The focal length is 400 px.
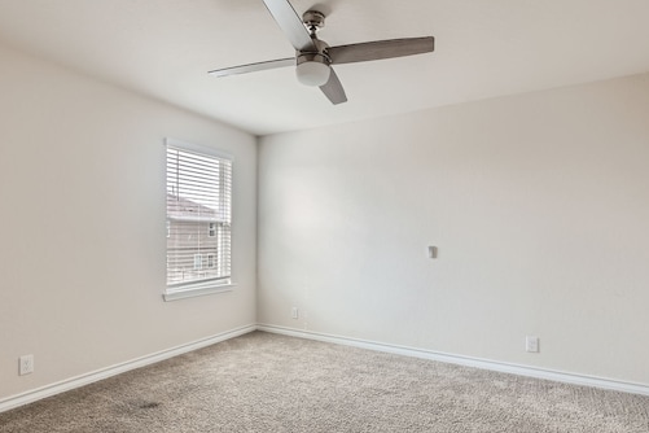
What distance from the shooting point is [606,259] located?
3.16m

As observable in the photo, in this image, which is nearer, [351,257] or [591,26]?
[591,26]

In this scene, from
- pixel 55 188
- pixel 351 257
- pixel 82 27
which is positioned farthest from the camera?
pixel 351 257

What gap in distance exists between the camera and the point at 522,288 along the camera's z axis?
343cm

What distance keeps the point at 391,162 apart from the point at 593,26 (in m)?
1.97

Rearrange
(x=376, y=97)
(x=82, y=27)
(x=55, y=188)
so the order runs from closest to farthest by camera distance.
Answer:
(x=82, y=27)
(x=55, y=188)
(x=376, y=97)

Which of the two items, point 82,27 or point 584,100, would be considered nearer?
point 82,27

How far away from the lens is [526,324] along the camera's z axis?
134 inches

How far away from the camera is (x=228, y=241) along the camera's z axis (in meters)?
4.49

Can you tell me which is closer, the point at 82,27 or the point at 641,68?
the point at 82,27

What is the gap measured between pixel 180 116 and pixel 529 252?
11.2 ft

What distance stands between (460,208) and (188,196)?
2.63 metres

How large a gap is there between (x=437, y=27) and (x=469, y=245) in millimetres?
1950

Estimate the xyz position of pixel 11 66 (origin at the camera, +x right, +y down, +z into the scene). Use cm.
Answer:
(-209, -99, 266)

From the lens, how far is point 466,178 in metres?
3.72

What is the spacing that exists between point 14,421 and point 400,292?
3154 mm

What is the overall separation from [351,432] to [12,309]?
235 centimetres

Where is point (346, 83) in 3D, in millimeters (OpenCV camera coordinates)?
(173, -1061, 3287)

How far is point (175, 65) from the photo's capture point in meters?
2.95

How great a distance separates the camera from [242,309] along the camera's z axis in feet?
15.4

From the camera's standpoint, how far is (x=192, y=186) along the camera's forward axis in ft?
13.3

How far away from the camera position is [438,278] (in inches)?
150

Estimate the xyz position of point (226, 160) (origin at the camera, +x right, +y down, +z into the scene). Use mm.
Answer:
(-1097, -621, 4472)
